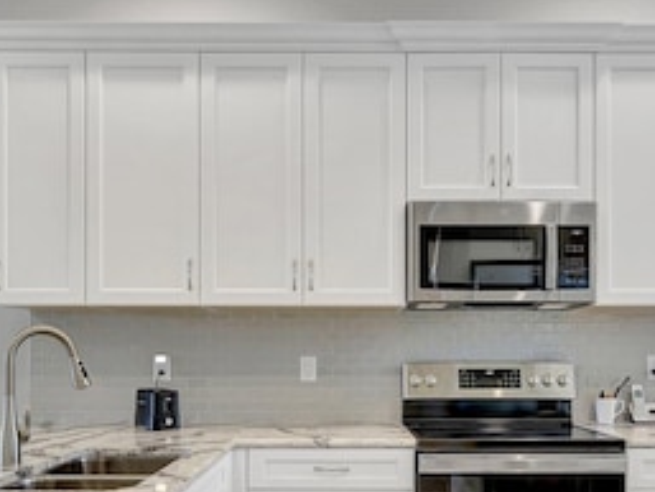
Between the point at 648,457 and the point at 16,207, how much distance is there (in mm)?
2582

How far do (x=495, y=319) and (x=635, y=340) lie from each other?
24.9 inches

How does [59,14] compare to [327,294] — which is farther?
[59,14]

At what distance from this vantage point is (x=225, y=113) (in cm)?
310

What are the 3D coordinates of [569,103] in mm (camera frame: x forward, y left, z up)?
(3062, -968, 546)

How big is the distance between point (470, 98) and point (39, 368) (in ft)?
7.11

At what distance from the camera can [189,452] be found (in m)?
2.33

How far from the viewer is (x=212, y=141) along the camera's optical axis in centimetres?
308

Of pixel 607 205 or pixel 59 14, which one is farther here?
pixel 59 14

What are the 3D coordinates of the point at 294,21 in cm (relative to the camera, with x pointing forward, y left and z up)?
(331, 13, 91)

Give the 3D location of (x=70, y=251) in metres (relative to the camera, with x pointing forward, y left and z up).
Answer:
(3.02, 1.01, -0.04)

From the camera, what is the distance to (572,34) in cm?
304

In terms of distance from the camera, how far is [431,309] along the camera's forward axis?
3.19 m

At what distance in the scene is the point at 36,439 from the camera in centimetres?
265

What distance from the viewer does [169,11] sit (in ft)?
11.6

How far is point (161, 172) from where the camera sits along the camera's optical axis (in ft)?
10.1

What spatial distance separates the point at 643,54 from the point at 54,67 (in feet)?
7.61

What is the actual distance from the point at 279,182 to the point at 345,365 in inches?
33.3

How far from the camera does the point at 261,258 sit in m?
3.01

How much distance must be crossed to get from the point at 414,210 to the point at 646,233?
3.06 feet
